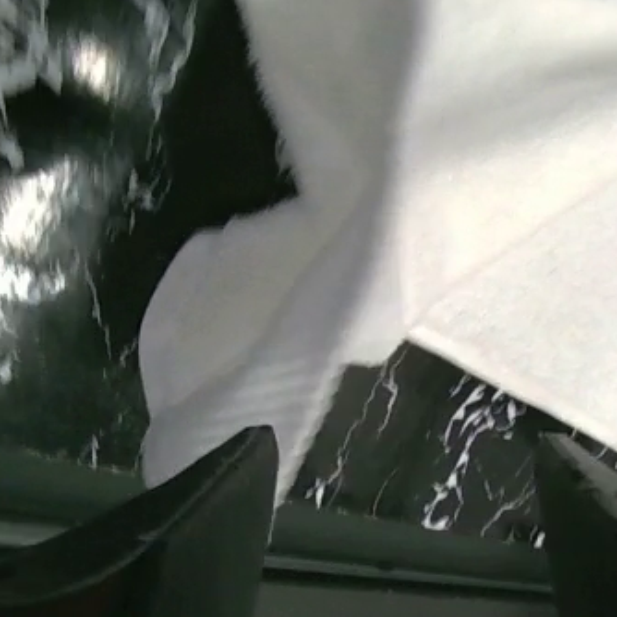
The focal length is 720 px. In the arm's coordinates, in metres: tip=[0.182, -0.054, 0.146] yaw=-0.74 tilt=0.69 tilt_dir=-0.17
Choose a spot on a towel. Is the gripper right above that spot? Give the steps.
Towel: pixel (599, 150)
Going straight down, the gripper lands at: (184, 244)
Gap right in the image ≈ 0.171 m
Gap up in the image ≈ 0.016 m
Image right, in the arm's axes = (cos(yaw), sin(yaw)) = (cos(-0.74), sin(-0.74)) = (0.738, -0.674)
Image up, in the arm's axes = (-sin(yaw), cos(yaw)) = (0.674, 0.738)
Move = gap right · image right + gap up · image up = 0.171 · (0.738, -0.674) + 0.016 · (0.674, 0.738) = (0.137, -0.103) m
Target = tip + move = (0.182, -0.054) + (0.137, -0.103) = (0.319, -0.157) m
Length of the move = √(0.137² + (-0.103)²) = 0.171 m
Lined up (within 0.02 m)? 0.171 ≥ 0.02, so no
